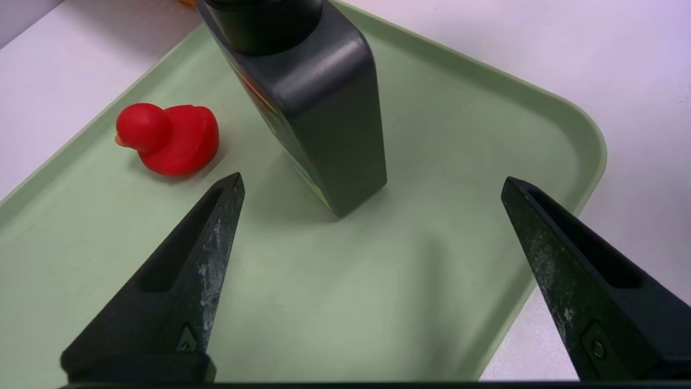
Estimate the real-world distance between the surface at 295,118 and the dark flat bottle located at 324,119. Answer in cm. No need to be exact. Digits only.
1
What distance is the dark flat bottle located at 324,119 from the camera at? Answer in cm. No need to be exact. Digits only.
11
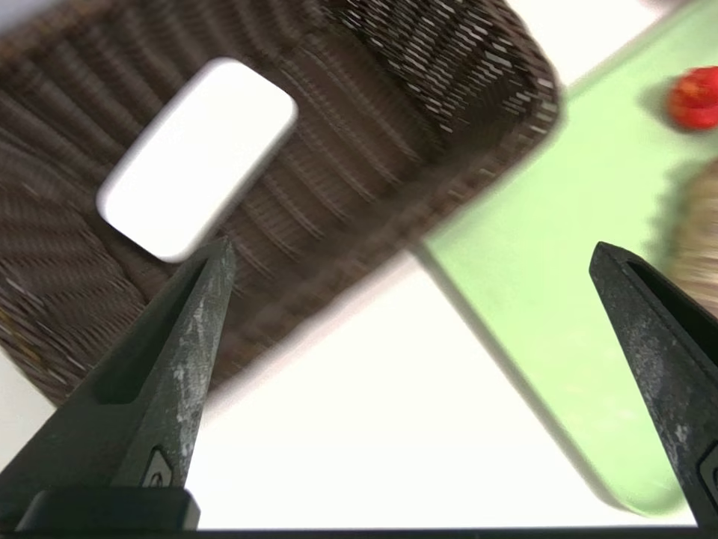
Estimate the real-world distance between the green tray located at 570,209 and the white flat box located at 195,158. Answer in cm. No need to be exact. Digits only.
26
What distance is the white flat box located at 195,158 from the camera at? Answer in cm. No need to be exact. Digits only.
30
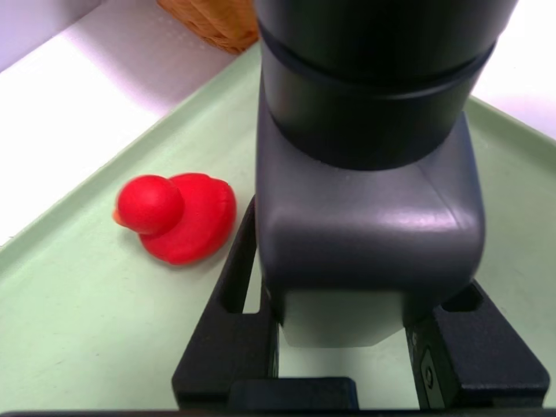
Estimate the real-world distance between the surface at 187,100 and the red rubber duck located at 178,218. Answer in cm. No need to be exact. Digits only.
9
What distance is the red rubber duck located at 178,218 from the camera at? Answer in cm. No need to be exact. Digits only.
17
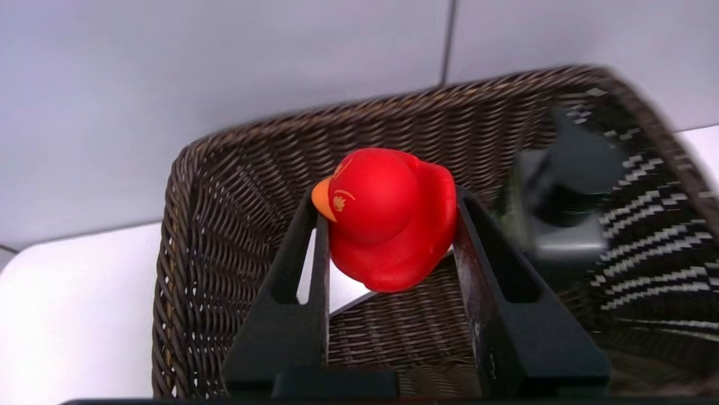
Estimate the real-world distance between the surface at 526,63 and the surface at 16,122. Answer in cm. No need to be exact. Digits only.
32
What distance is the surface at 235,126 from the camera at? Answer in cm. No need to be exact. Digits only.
24
